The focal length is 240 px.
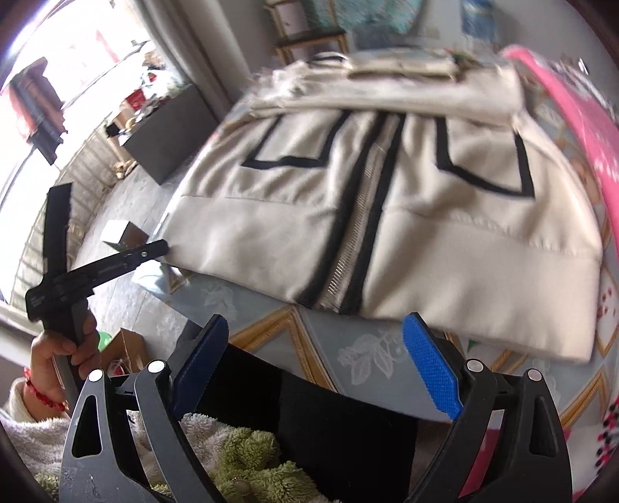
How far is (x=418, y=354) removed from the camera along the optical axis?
0.298ft

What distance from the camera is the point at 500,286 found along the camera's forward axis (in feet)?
0.437

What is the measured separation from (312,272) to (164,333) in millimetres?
915

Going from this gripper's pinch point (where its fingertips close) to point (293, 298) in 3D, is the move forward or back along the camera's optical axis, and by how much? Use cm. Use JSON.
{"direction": "forward", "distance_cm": 5.9}

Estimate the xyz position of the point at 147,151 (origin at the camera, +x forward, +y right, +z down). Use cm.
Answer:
(102.7, -97.1, -59.1)

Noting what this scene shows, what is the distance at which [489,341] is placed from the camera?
134mm

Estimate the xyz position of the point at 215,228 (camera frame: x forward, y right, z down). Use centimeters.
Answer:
(23.6, -10.6, -2.6)

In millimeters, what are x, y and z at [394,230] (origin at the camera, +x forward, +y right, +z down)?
(167, 57, -17)

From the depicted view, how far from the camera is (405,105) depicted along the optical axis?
22.2 centimetres

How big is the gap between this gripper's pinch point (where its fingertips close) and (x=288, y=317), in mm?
66

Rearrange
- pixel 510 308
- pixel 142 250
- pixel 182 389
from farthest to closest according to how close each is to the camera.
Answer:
pixel 142 250 → pixel 510 308 → pixel 182 389

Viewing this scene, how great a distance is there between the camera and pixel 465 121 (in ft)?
0.631

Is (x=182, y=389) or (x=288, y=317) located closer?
(x=182, y=389)

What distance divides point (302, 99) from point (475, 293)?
0.315 metres

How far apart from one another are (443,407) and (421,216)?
13.8 cm

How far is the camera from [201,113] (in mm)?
1169

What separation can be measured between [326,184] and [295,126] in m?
0.121

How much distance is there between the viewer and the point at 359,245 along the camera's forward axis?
18.7 cm

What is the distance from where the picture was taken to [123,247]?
2.935 ft

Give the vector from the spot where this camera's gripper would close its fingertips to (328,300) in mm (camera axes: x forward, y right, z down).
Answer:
(53, 8, -1)

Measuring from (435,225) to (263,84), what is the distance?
1.600 feet

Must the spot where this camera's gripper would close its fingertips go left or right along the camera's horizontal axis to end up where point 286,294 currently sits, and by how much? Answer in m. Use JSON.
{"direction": "left", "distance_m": 0.026}

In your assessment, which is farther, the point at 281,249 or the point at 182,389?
the point at 281,249

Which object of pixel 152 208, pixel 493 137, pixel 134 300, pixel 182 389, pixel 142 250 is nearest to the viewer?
pixel 182 389

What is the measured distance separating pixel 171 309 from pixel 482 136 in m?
1.064

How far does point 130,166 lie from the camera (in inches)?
62.88

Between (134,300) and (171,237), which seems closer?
(171,237)
